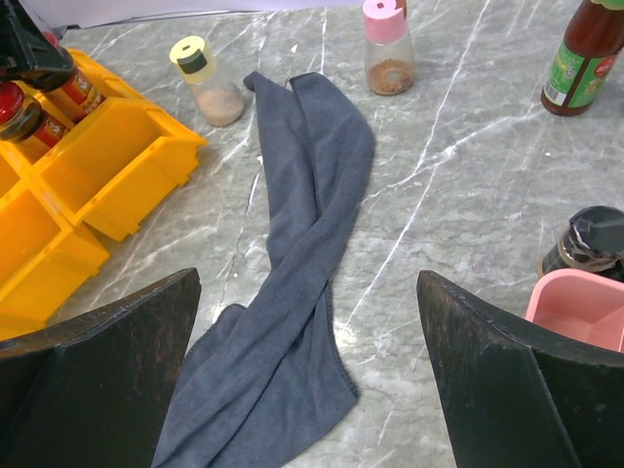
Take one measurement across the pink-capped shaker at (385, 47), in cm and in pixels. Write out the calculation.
Physical span ≈ 5.4 cm
Endpoints: (366, 48), (412, 46)
Span in the image = √((412 − 366)² + (48 − 46)²) = 46 px
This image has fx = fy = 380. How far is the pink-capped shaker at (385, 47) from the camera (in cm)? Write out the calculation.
Depth = focal length × physical span ÷ span in the image = 380 × 5.4 ÷ 46 = 44.6 cm
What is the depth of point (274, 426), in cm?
35.3
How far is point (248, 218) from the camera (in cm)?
46.5
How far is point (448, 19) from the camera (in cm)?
52.8
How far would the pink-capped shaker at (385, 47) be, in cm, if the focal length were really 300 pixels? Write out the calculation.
Depth = focal length × physical span ÷ span in the image = 300 × 5.4 ÷ 46 = 35.2 cm
